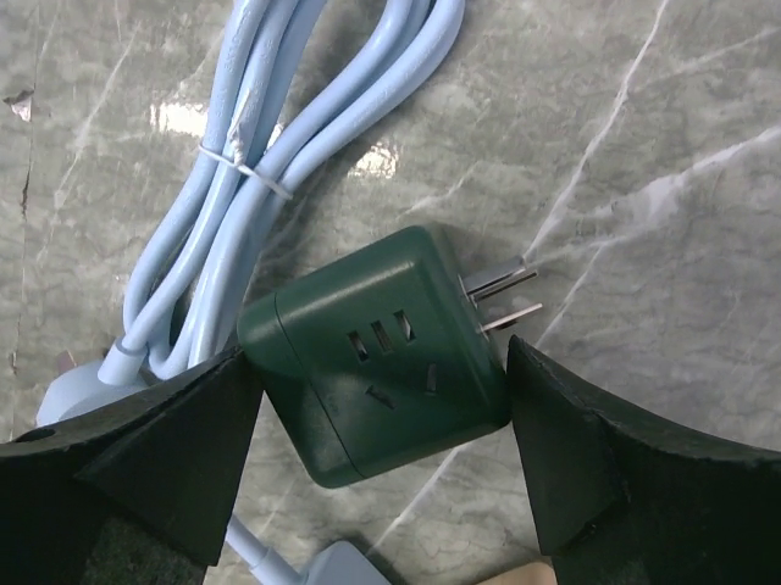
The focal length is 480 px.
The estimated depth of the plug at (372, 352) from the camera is 118 mm.
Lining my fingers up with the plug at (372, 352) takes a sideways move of 1 mm to the left.
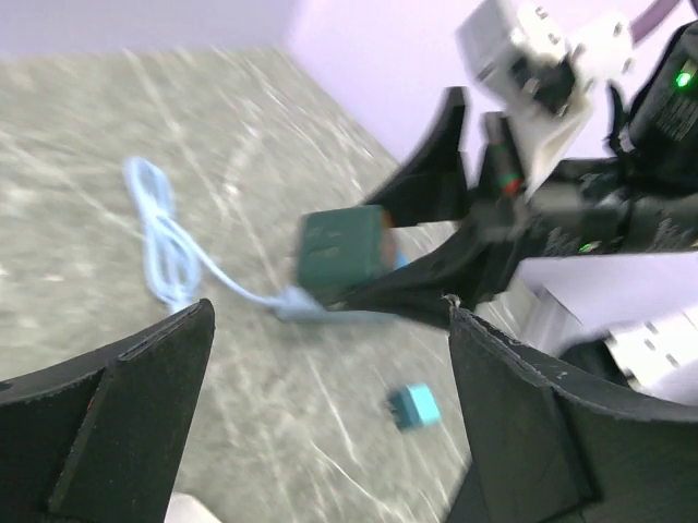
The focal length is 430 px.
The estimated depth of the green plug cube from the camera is 269 mm.
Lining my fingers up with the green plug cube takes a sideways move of 4 mm to the right.
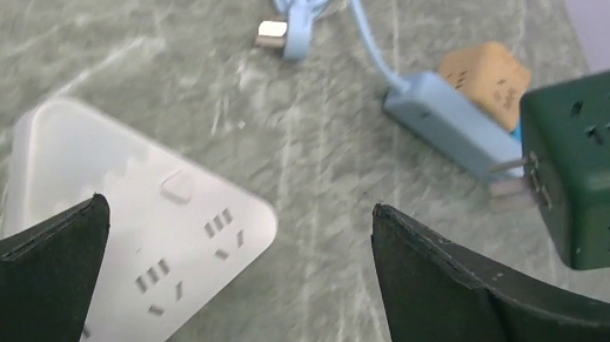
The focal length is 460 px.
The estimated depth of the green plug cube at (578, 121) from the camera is 160 mm.
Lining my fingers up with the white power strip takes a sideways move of 27 mm to the left.
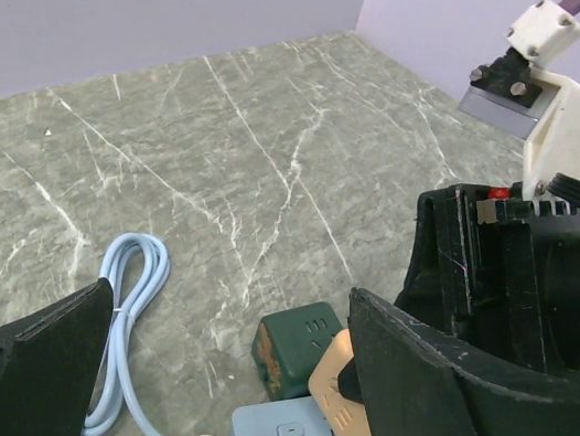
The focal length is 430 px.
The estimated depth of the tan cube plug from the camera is 252 mm.
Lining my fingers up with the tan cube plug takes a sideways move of 63 mm to the right.
